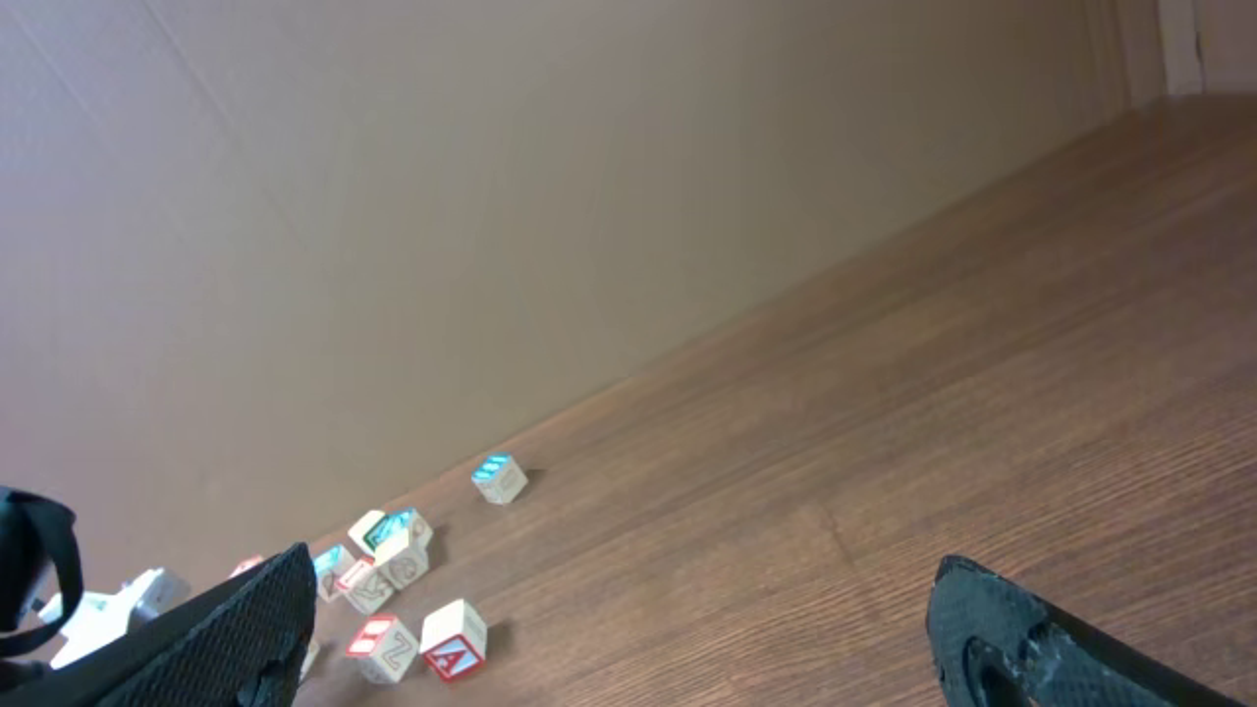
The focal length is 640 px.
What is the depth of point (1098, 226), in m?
0.46
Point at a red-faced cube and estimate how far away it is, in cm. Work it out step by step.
Location: (382, 649)
Edge pixels: (363, 671), (405, 629)
Apparent size = sqrt((405 - 363)**2 + (671 - 629)**2) = 59 px
True size ~ 3.6 cm
Depth = focal length * true size / apparent size = 640 * 3.6 / 59 = 39.1 cm
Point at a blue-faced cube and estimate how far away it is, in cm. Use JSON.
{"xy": [499, 480], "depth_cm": 54.0}
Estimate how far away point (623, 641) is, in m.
0.35
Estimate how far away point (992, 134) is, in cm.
59.0
